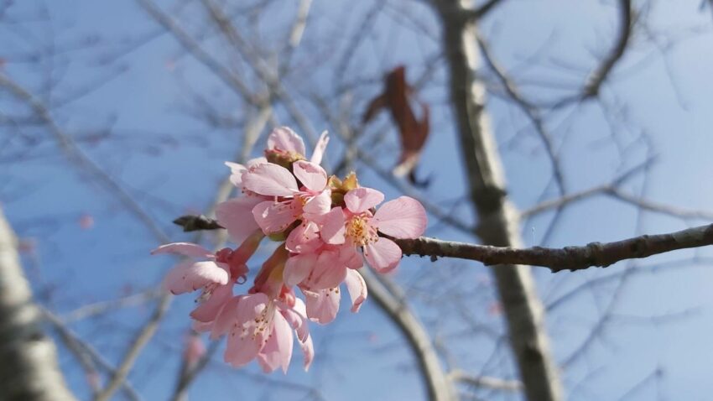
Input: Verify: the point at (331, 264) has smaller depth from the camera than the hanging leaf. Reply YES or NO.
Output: YES
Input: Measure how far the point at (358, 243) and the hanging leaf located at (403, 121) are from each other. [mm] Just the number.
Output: 249
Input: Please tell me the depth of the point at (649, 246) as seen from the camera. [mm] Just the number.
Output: 195
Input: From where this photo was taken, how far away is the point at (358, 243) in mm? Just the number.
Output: 211
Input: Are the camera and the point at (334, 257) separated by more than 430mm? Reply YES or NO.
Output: NO
